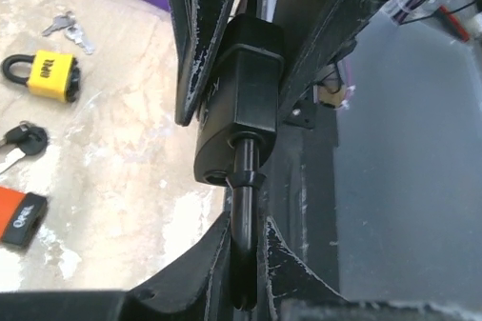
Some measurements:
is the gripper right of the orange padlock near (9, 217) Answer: yes
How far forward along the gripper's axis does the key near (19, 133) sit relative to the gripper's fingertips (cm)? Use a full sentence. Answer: Ignoring sideways offset, the key near (19, 133) is ahead of the fingertips along the tool axis by 16.5 cm.
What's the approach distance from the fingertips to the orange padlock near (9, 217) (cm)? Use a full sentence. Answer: The along-axis distance from the fingertips to the orange padlock near (9, 217) works out to 8.7 cm.
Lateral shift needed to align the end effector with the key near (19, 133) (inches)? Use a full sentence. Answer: To line the gripper up with the key near (19, 133), it needs to move 8.6 in left.
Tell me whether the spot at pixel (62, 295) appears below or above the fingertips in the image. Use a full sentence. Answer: In the image, the spot at pixel (62, 295) is below the fingertips.
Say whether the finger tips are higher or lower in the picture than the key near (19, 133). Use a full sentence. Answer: In the picture, the finger tips appear lower than the key near (19, 133).
